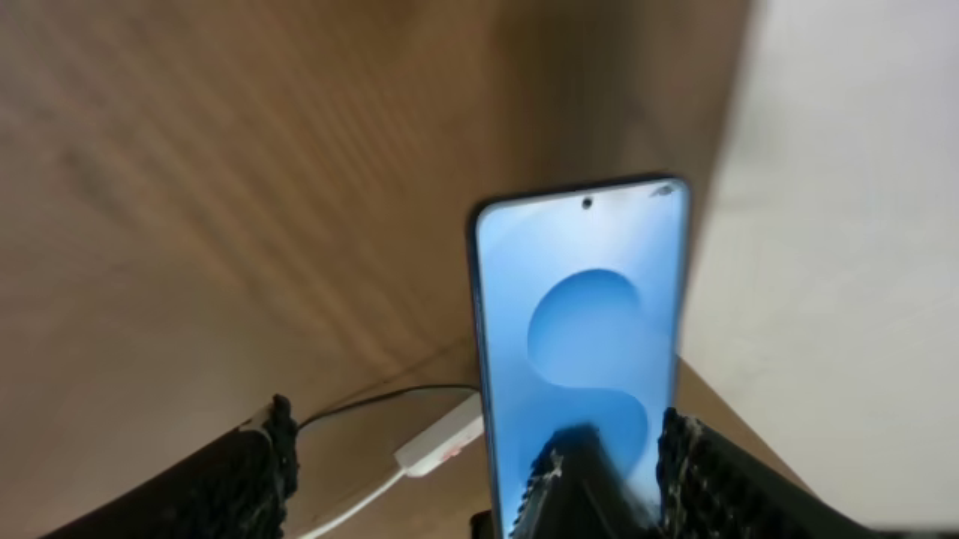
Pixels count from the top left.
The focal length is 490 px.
1. Verify: TCP axis passes within 0.016 meters of the phone. True or false?
False.
